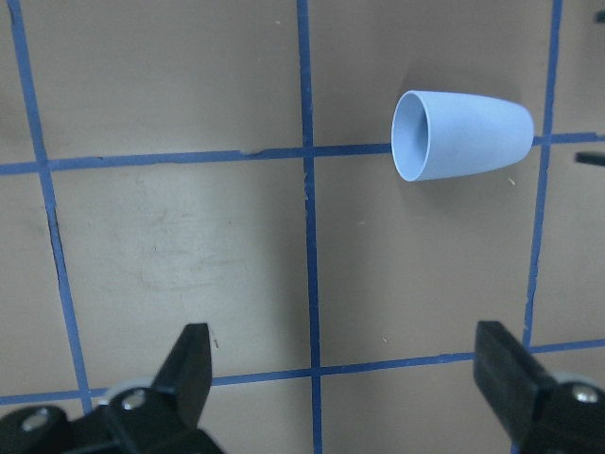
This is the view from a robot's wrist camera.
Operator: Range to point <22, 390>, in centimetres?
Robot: 44.3
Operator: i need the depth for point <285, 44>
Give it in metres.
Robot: 0.387
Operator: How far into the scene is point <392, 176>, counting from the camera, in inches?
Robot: 16.9
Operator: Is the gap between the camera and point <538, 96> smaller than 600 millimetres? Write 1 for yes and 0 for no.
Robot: 1
